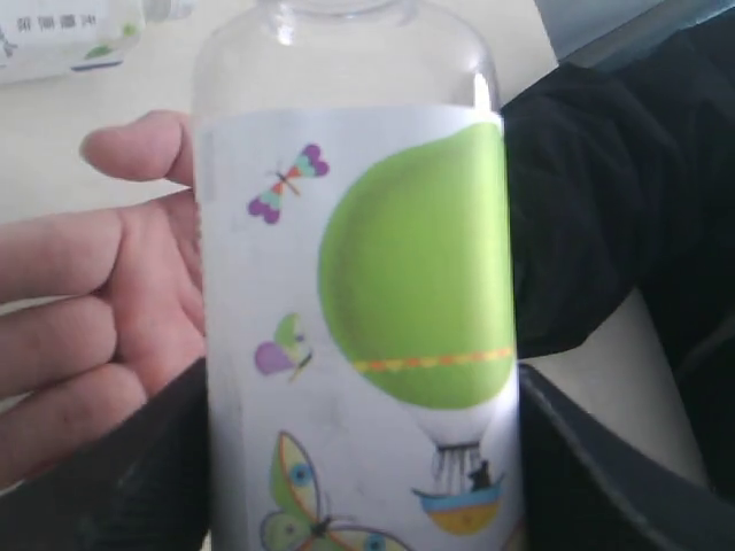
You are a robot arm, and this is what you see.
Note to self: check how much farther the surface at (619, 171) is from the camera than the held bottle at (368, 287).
I'd say 26.4 cm.
